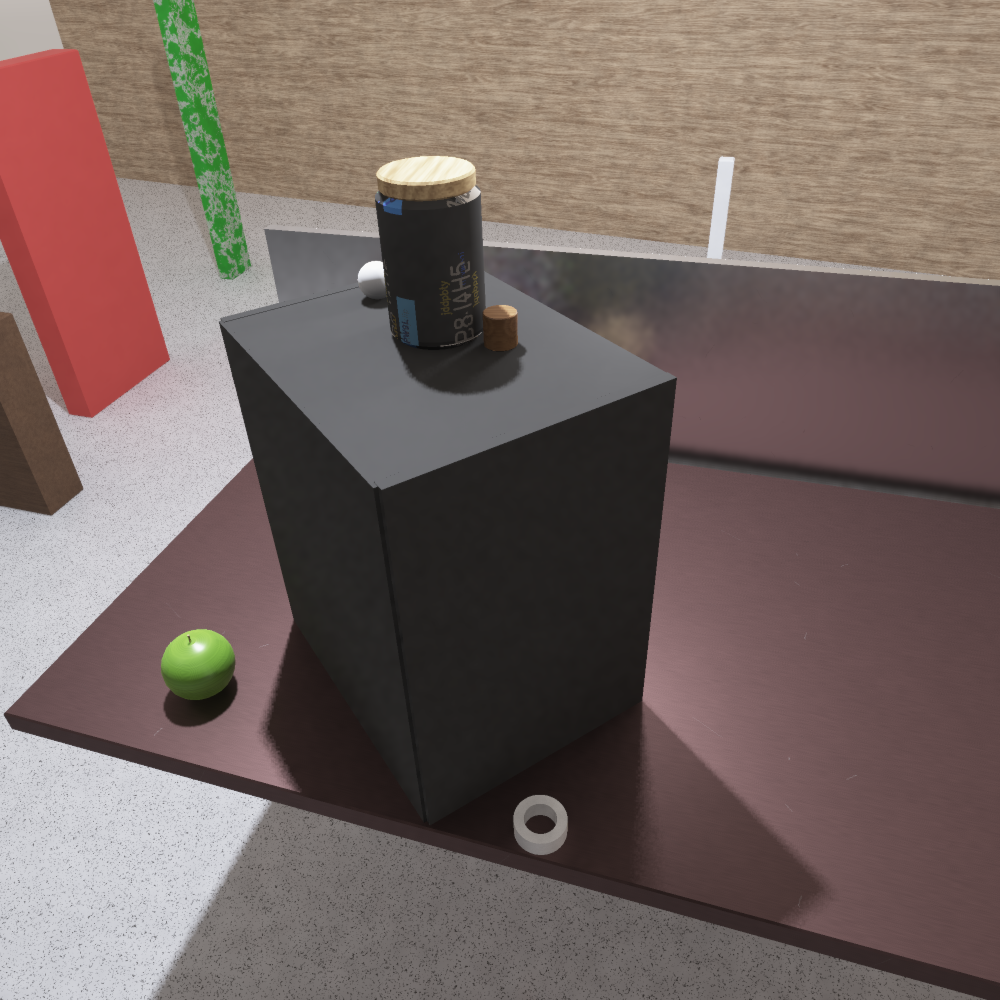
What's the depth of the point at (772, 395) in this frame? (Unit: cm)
120.9 centimetres from the camera.
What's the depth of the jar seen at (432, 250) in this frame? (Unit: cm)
67.8 centimetres from the camera.
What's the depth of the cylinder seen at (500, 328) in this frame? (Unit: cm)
71.8 centimetres from the camera.
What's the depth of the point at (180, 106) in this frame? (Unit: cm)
353.9 centimetres from the camera.
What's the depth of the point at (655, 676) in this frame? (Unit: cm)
95.1 centimetres from the camera.
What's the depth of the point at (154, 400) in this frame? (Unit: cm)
304.9 centimetres from the camera.
